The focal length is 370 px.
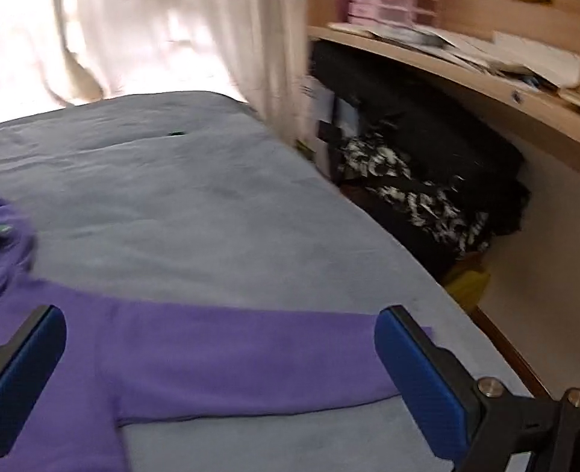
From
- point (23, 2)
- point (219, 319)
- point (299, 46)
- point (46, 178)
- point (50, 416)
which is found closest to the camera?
point (50, 416)

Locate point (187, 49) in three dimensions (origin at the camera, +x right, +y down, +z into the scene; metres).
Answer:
(-0.357, -0.682, 1.186)

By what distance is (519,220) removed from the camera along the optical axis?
0.86m

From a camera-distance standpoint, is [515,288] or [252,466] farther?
[515,288]

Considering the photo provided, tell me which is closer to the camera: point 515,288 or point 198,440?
point 198,440

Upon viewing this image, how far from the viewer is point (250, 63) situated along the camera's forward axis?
47.86 inches

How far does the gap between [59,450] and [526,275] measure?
109.8 centimetres

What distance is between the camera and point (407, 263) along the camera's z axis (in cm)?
58.7

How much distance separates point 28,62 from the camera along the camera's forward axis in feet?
3.03

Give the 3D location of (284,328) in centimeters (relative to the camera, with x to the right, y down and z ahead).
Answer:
(-0.4, 11.9, 46.4)

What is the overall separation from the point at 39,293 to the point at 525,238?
1.12 m

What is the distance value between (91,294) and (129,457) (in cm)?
26.1

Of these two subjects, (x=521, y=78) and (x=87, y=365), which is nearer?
(x=87, y=365)

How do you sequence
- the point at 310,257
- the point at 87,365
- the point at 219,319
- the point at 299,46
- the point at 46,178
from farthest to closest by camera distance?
the point at 299,46 > the point at 46,178 > the point at 310,257 > the point at 219,319 > the point at 87,365

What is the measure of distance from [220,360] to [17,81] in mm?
1224

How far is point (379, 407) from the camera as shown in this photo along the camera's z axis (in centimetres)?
38.0

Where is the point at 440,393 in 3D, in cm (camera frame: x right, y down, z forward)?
(3.7, 3.8, 7.8)

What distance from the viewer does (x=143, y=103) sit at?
1085 millimetres

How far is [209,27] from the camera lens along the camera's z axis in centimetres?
115.0

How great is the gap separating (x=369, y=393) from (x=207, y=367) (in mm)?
190

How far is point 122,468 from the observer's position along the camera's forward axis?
11.14 inches

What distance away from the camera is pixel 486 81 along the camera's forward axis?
0.59 m

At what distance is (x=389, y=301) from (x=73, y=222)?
572mm
